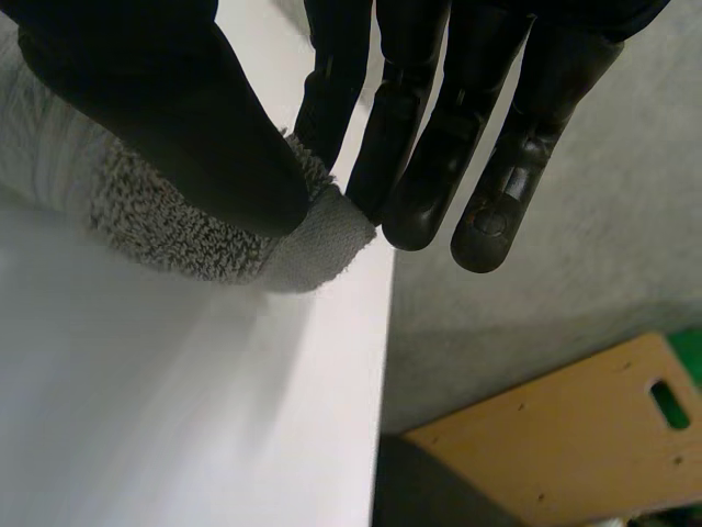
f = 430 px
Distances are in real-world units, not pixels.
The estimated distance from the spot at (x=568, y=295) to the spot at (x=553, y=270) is 6.6 cm.
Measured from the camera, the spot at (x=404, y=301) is 85.2 cm away.
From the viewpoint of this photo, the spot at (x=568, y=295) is 77.7 cm away.
